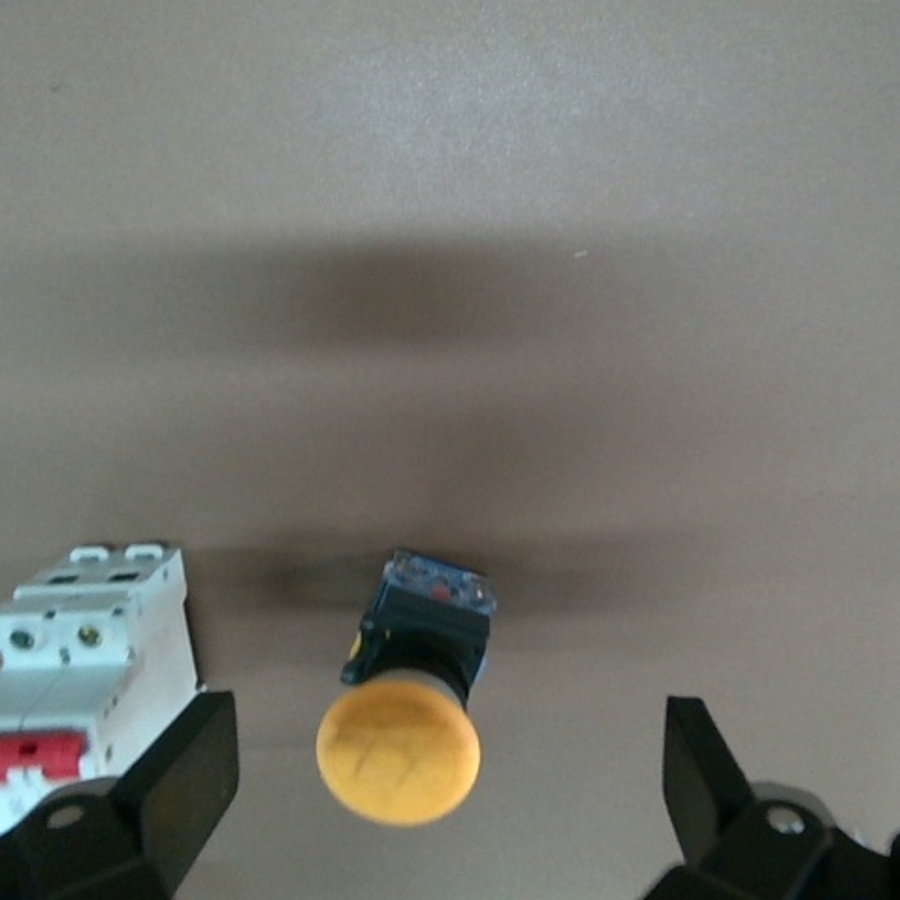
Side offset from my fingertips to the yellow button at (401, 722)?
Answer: From here, 13 mm left.
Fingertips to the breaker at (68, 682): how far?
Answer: Approximately 108 mm.
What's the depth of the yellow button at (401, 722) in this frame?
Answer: Depth: 167 mm.
